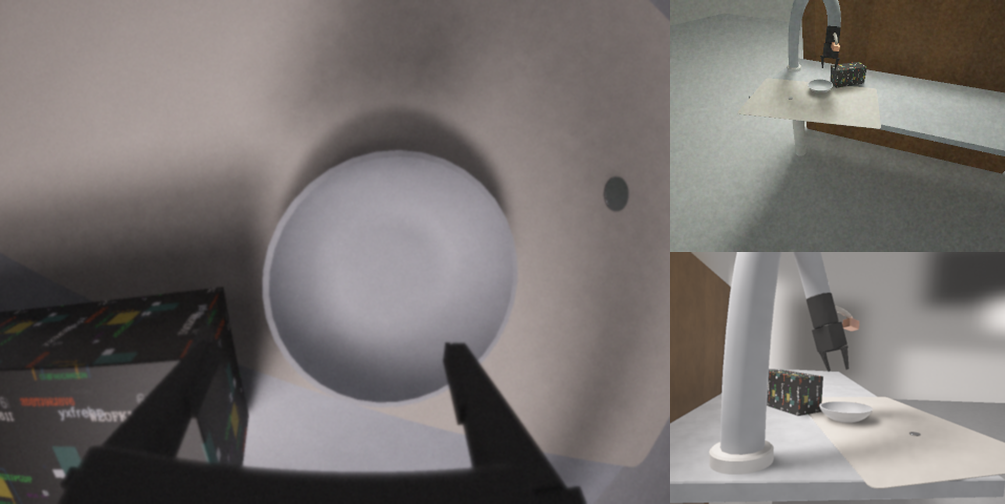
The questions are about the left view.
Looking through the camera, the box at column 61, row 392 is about 5.0 inches away.
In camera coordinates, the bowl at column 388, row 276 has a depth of 9.1 inches.
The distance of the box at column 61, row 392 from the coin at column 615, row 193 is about 12.8 inches.
